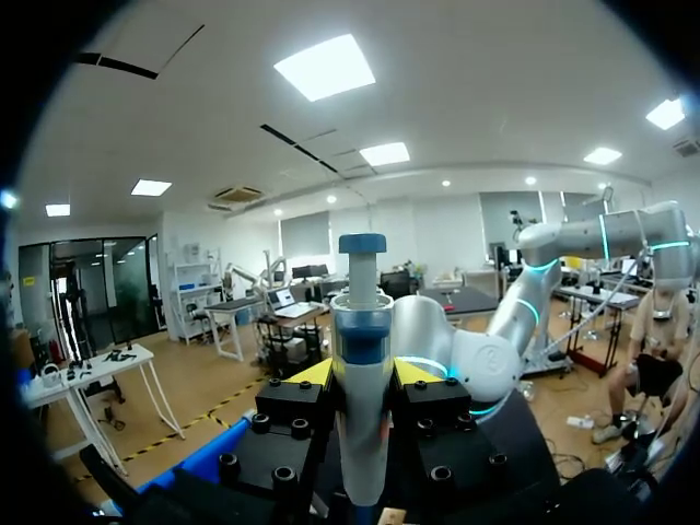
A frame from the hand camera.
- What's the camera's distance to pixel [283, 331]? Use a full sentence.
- From the viewpoint of this photo, pixel [283, 331] is 2.99 metres away.
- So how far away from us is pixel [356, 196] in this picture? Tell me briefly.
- The z-distance from the camera to pixel [356, 196] is 4.68 metres.
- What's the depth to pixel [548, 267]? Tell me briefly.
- Pixel [548, 267] is at a depth of 0.42 metres.
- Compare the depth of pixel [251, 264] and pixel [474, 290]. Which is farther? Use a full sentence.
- Of pixel [251, 264] and pixel [474, 290], the one with the larger depth is pixel [251, 264].
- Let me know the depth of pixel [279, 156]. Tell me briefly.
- By my estimate, pixel [279, 156] is 2.59 metres from the camera.
